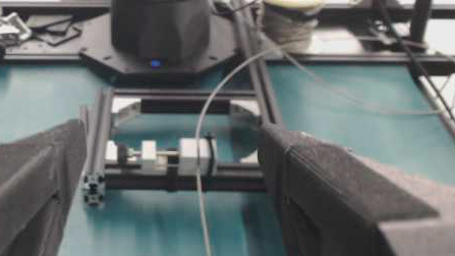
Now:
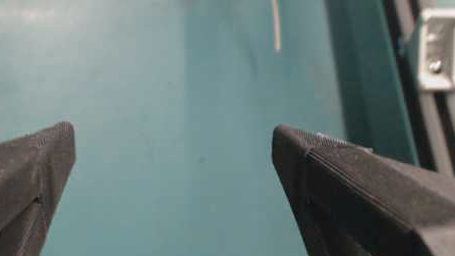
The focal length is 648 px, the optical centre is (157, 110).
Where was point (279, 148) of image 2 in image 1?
on the gripper
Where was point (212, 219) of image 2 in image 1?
out of view
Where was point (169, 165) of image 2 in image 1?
out of view
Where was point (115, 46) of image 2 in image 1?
out of view
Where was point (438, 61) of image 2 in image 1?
out of view
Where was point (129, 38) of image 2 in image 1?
out of view
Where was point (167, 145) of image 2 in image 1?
out of view
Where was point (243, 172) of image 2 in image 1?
out of view
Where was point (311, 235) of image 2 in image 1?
on the gripper
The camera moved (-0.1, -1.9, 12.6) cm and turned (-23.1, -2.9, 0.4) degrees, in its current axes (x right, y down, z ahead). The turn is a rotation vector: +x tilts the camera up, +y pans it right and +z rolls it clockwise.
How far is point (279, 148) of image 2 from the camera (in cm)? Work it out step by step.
Match in image 1: it moves with the camera, so can't triangulate
Estimated depth ≈ 15.9 cm
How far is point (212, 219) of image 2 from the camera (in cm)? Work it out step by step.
Match in image 1: out of view, so can't triangulate
Estimated depth ≈ 31.0 cm
